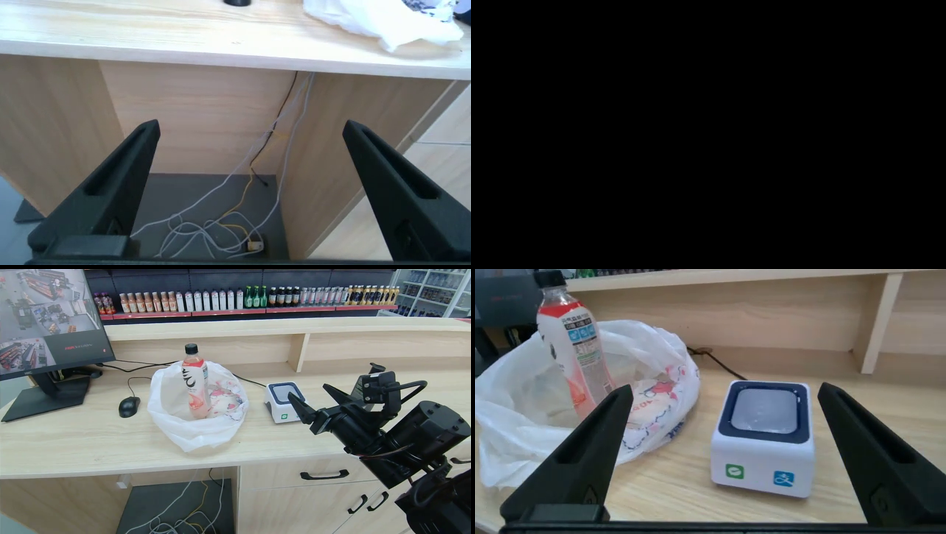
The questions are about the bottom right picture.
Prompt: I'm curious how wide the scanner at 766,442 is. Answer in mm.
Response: 89 millimetres

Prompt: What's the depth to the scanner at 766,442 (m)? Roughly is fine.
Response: 0.21 metres

